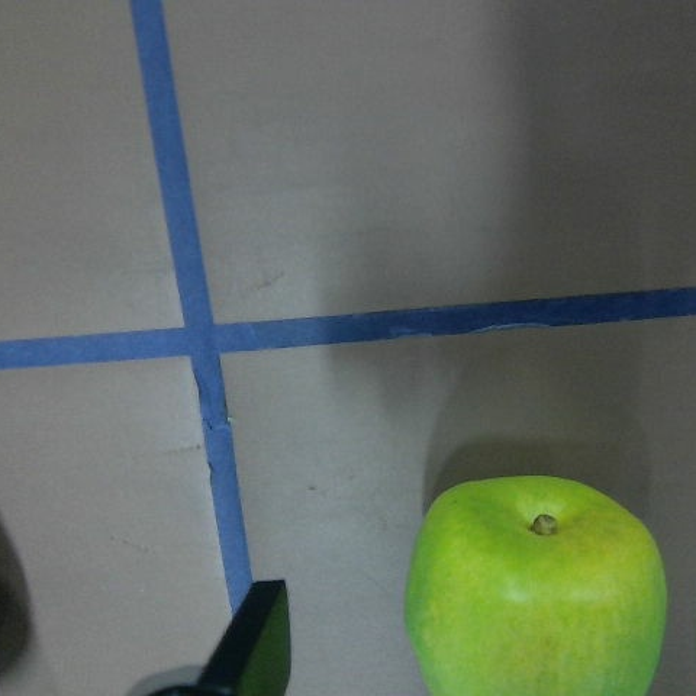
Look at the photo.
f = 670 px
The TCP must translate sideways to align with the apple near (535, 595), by 13 millimetres right.
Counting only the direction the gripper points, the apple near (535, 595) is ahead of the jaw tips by 17 millimetres.
